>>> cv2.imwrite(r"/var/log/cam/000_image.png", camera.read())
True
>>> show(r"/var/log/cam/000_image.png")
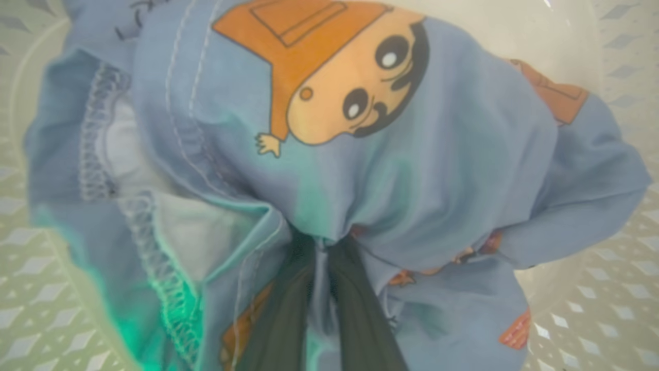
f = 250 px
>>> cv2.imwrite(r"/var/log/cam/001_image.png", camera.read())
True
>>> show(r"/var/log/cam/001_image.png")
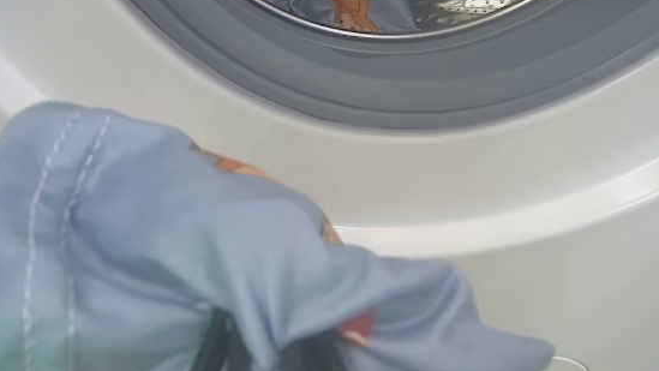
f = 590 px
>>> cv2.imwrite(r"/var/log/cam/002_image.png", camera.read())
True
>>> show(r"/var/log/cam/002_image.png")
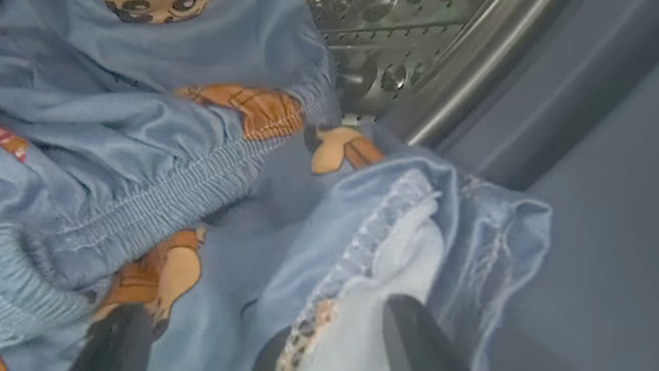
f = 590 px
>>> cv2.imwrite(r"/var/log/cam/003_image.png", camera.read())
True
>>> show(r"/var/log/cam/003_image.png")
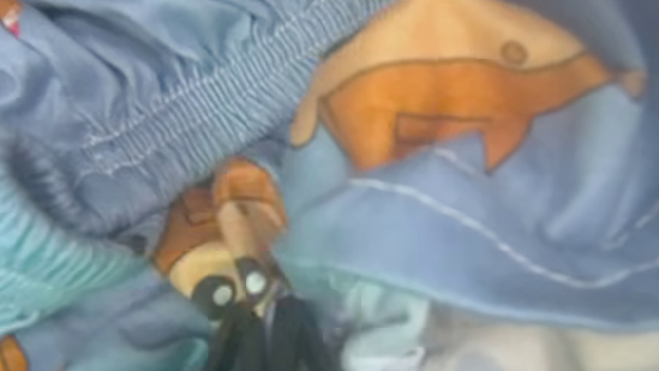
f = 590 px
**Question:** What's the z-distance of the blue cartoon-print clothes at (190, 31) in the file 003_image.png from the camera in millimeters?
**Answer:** 104

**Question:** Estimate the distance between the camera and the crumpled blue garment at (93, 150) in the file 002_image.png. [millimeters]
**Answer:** 162

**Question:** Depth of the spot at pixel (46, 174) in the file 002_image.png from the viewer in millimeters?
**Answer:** 158

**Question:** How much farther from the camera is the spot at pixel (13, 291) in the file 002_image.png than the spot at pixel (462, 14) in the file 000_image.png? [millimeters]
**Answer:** 40

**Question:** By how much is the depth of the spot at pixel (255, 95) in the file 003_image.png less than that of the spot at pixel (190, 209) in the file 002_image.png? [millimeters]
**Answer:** 60

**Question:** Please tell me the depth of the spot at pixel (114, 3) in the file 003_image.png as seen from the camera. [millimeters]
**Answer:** 101

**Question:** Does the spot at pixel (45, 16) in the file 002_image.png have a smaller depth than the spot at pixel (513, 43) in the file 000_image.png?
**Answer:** No

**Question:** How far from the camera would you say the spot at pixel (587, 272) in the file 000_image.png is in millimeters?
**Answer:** 109

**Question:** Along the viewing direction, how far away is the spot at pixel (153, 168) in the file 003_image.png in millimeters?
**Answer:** 104

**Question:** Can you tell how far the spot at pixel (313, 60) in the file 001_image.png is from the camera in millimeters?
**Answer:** 292

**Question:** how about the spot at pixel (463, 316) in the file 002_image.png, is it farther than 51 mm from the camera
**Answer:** Yes

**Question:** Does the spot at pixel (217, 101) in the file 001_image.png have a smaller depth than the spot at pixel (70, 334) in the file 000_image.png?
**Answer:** No

